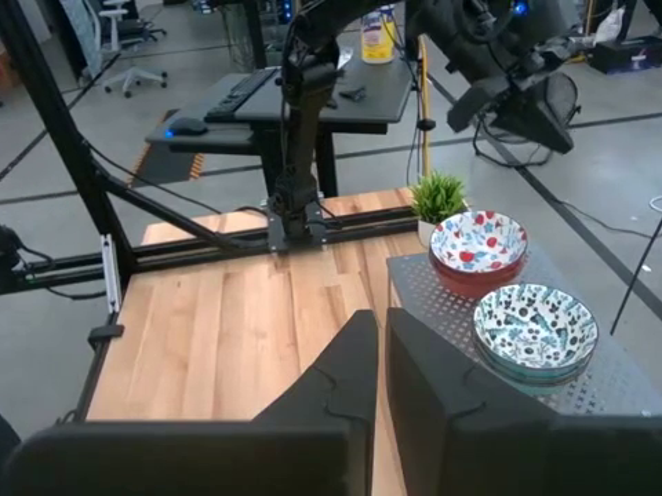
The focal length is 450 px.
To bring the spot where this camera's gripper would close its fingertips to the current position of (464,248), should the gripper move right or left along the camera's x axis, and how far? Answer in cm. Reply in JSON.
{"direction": "right", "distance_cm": 16.3}

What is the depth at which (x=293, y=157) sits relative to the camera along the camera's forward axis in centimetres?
81.2

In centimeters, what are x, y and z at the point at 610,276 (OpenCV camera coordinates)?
(126.8, 12.9, 199.4)

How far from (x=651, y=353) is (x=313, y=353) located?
156.9cm

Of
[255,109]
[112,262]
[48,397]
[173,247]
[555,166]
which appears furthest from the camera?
[555,166]

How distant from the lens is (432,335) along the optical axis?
0.088 m

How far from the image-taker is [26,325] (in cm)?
207.5

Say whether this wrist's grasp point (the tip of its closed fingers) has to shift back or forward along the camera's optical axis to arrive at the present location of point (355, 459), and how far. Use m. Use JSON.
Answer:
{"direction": "back", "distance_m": 0.073}

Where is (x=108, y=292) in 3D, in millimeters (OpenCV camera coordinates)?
(-427, 86, 862)

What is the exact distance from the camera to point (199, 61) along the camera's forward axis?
198.54 inches

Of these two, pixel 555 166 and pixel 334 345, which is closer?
pixel 334 345

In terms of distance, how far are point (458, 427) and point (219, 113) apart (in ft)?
4.669

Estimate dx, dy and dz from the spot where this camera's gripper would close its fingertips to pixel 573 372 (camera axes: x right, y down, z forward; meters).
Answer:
(0.221, 0.101, 0.315)

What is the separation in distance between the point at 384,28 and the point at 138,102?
11.573 ft

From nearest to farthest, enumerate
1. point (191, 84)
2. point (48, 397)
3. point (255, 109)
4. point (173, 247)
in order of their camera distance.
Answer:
point (173, 247) < point (255, 109) < point (48, 397) < point (191, 84)

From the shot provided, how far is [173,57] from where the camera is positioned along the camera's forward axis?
5.083 meters

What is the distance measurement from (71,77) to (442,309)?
17.946 feet

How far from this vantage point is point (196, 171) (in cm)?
310.2

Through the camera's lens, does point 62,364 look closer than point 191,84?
Yes

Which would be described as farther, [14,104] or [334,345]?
[14,104]

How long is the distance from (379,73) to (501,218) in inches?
37.39

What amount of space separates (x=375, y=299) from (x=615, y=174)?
8.256 ft

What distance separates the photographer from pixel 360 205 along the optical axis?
3.536ft

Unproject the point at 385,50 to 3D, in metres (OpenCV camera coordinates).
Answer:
(0.178, -0.644, 1.454)

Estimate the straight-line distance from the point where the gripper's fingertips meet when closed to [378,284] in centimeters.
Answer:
75.8

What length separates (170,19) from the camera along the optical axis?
557.6cm

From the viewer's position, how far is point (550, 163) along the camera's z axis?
282.5 centimetres
